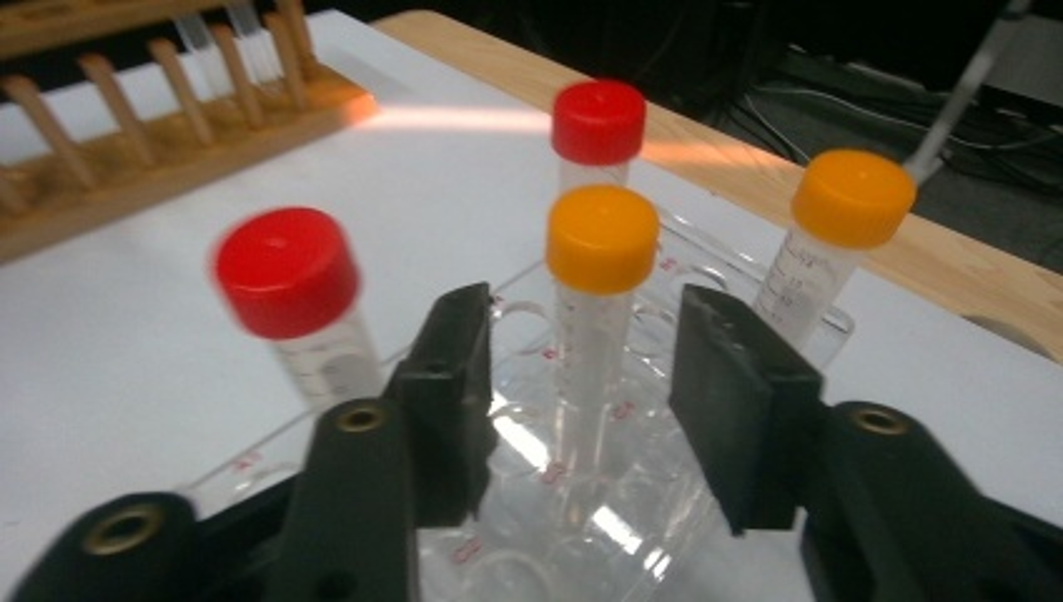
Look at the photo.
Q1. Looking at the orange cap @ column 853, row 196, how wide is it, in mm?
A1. ~20 mm

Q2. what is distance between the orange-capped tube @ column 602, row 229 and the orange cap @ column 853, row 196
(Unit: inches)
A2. ~2.0 in

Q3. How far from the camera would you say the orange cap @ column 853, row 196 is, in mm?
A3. ~105 mm

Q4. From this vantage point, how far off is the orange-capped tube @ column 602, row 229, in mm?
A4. ~97 mm

